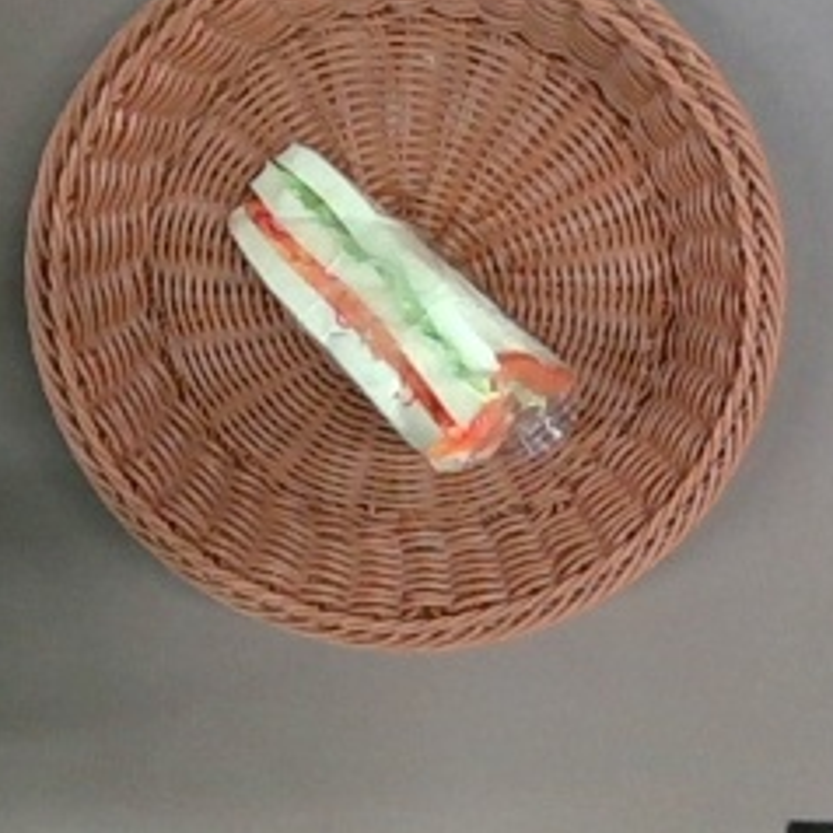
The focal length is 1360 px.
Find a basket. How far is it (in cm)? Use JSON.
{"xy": [176, 432], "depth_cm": 57.6}
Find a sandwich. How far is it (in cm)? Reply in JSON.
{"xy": [400, 302], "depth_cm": 48.8}
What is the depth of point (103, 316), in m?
0.550
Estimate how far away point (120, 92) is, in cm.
50.8
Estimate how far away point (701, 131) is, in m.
0.511
